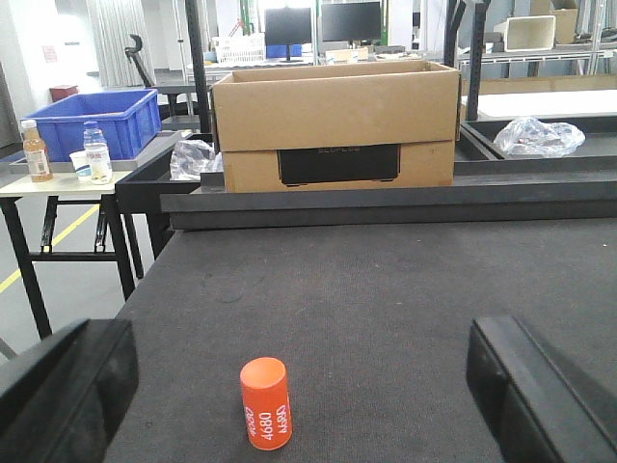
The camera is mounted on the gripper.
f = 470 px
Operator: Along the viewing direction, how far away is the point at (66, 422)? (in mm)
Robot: approximately 77 mm
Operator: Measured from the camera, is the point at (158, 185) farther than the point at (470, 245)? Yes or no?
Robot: yes
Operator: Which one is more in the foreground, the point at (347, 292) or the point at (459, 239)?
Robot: the point at (347, 292)
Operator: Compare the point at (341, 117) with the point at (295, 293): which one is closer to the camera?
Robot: the point at (295, 293)
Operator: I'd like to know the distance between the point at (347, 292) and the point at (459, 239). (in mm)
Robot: approximately 270 mm
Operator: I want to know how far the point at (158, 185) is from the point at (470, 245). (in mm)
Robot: approximately 880 mm
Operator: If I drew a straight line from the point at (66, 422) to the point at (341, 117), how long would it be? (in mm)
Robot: approximately 858 mm
